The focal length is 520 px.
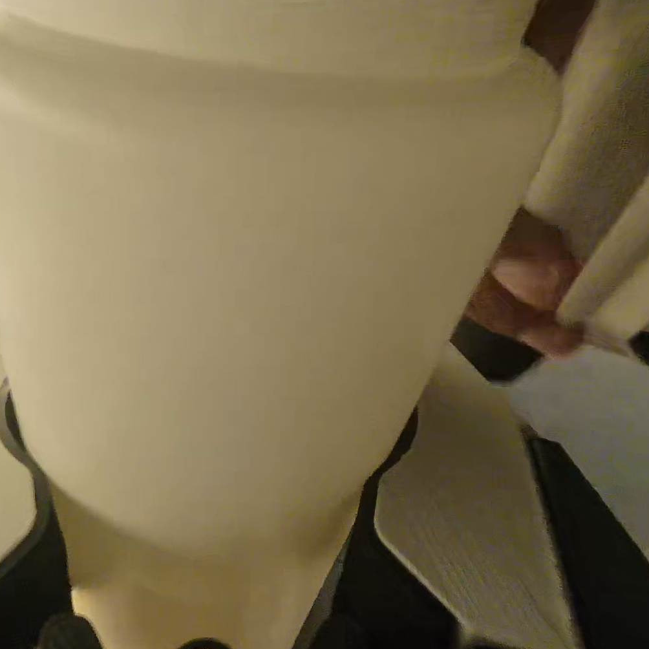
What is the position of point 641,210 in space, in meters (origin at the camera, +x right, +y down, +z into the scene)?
(0.037, -0.014, 0.075)

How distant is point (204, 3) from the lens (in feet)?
0.127

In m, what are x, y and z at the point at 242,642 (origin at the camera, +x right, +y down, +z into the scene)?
(-0.017, 0.062, 0.098)

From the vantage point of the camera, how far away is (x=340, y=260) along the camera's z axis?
4.9cm

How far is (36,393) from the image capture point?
61mm

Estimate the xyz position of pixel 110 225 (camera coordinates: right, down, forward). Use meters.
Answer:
(-0.019, -0.009, 0.044)

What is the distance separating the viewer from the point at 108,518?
0.231 ft

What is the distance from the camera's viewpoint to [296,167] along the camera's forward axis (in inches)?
1.68

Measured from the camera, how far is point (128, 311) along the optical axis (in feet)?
0.160

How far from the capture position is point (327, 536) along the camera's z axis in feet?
0.289

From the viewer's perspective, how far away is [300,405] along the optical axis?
0.060 meters

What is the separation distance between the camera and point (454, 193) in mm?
50
